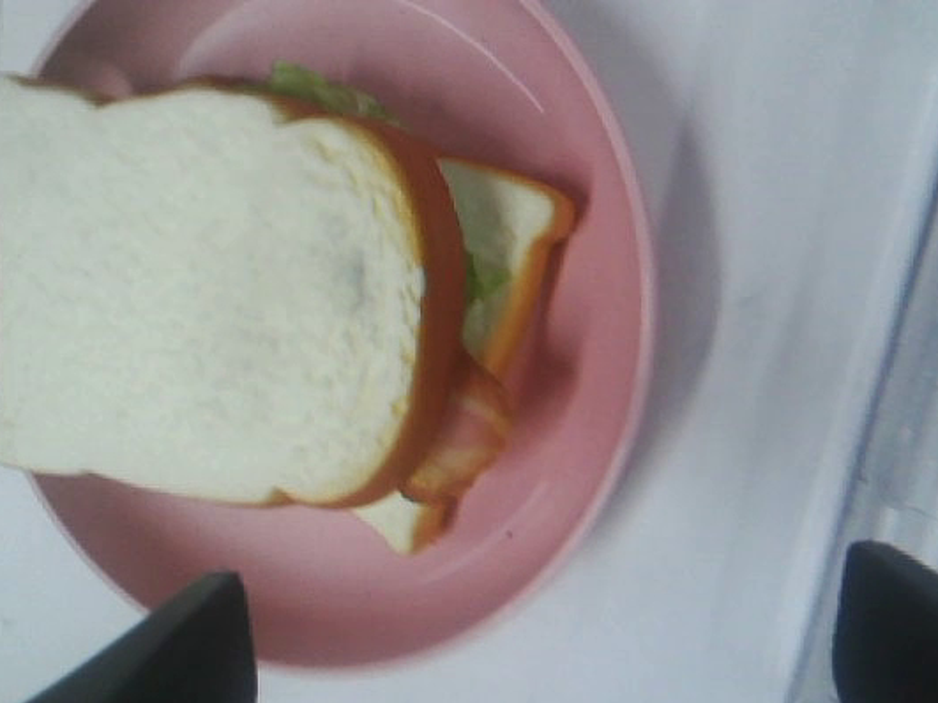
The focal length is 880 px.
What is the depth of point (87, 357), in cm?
22.9
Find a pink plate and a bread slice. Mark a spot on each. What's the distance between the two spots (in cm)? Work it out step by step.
Pink plate: at (484, 78), depth ≈ 23.1 cm
Bread slice: at (230, 308), depth ≈ 21.1 cm
Gap in the image plane ≈ 8.6 cm
Depth gap = 23.1 - 21.1 = 2.0 cm
Straight-line distance = √(gap in the image plane² + depth gap²) = √(8.6² + 2.0²) = 8.8 cm
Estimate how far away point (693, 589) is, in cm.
24.5
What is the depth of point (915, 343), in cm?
21.7
